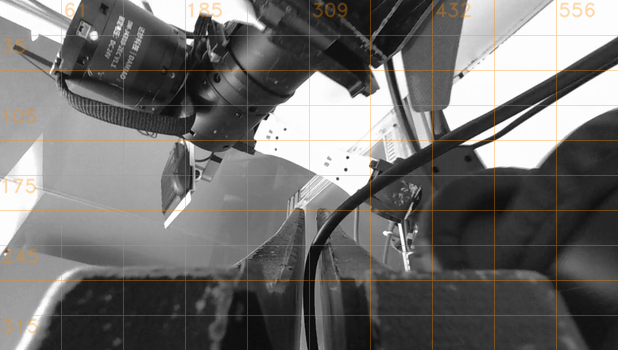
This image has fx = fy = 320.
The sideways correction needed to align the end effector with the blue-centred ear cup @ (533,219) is 7.1 cm right.
